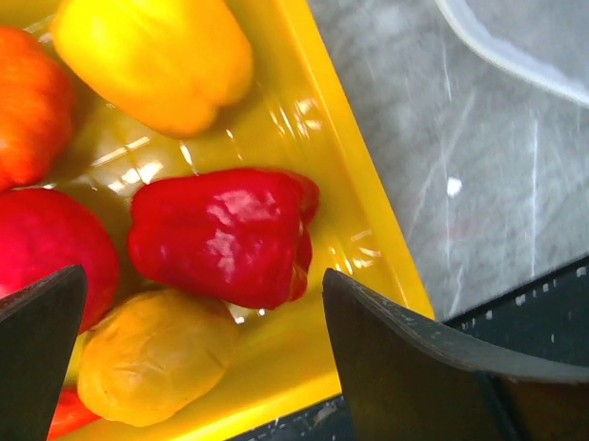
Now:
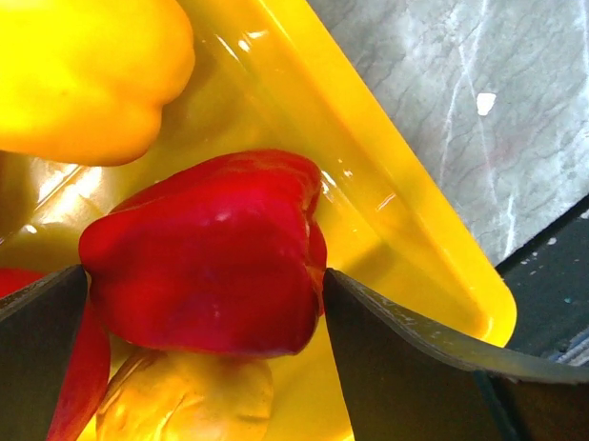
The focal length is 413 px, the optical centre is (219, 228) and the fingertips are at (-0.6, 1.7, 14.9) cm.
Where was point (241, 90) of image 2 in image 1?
[275, 126]
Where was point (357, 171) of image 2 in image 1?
[346, 206]
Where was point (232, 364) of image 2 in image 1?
[212, 311]
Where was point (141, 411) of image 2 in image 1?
[131, 329]
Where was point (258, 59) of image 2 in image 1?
[294, 108]
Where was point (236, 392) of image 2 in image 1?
[209, 331]
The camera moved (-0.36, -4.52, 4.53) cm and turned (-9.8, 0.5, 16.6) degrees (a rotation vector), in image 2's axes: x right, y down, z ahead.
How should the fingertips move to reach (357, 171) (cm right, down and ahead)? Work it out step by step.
Same point in image 1: (346, 206)
Lens distortion: small
Without the rotation = (346, 206) rotated by (9.8, -0.5, -16.6) degrees = (324, 99)
Parallax in y = 99 - 171 = -72 px
Pixels from centre = 99 - 228 = -129 px
Depth = (focal length * move down - pixels from centre * move ahead) / parallax = (413 * (-4.52) - (-129) * 4.53) / (-72) = (-1866.76 - (-584.37)) / (-72) = -1282.39 / (-72) = 17.8 cm
Right of the camera = (x - centre x) * depth / focal length = (357 - 219) * 17.8 / 413 = 5.9 cm
Down from the camera = (y - centre y) * depth / focal length = (171 - 228) * 17.8 / 413 = -2.5 cm
Offset = (right, down, depth) - fingertips = (5.9, -2.5, 17.8) - (-0.6, 1.7, 14.9) = (6.5, -4.2, 2.9) cm
Between the fingers? no
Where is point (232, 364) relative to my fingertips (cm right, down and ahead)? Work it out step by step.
Same point in image 1: (212, 311)
Lens distortion: small
Without the rotation = (212, 311) rotated by (9.8, -0.5, -16.6) degrees = (222, 239)
Parallax in y = 239 - 364 = -125 px
Pixels from centre = 239 - 228 = 11 px
Depth = (focal length * move down - pixels from centre * move ahead) / parallax = (413 * (-4.52) - 11 * 4.53) / (-125) = (-1866.76 - 49.83) / (-125) = -1916.59 / (-125) = 15.3 cm
Right of the camera = (x - centre x) * depth / focal length = (232 - 219) * 15.3 / 413 = 0.5 cm
Down from the camera = (y - centre y) * depth / focal length = (364 - 228) * 15.3 / 413 = 5.0 cm
Offset = (right, down, depth) - fingertips = (0.5, 5.0, 15.3) - (-0.6, 1.7, 14.9) = (1.1, 3.3, 0.4) cm
Between the fingers? no
